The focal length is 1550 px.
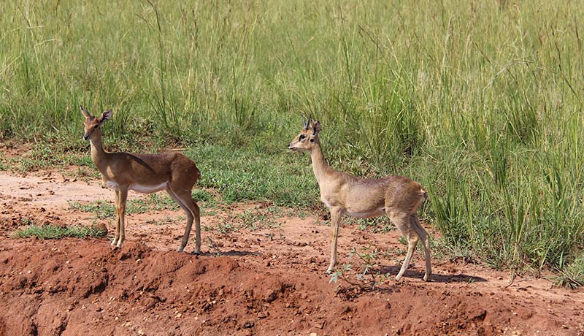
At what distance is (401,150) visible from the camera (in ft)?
55.6

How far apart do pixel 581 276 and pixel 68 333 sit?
13.0 feet

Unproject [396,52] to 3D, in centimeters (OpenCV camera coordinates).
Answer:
(130, -144, 1934)

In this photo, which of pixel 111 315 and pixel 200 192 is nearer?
pixel 111 315

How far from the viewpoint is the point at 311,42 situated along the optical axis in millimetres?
24734

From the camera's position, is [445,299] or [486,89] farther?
[486,89]

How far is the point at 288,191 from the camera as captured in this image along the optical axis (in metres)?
16.0

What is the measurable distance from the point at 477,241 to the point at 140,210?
3.67m

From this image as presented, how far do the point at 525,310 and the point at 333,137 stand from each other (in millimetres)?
7728

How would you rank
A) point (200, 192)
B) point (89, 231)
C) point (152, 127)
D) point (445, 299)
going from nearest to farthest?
1. point (445, 299)
2. point (89, 231)
3. point (200, 192)
4. point (152, 127)

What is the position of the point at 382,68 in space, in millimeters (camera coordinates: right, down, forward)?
(1046, -1147, 17859)

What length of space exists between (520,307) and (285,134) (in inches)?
344

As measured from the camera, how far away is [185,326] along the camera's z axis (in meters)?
10.7

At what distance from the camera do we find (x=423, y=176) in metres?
14.5

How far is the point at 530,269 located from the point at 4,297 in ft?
13.5

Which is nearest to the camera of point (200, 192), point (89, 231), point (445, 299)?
point (445, 299)

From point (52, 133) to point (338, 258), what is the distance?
6621 millimetres

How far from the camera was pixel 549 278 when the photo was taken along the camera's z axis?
12.2 meters

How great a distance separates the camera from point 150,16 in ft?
81.7

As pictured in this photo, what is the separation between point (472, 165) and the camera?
14719 millimetres

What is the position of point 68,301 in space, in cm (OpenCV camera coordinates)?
(-165, 99, 1148)

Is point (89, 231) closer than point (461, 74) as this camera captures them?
Yes

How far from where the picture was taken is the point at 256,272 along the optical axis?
38.1 feet
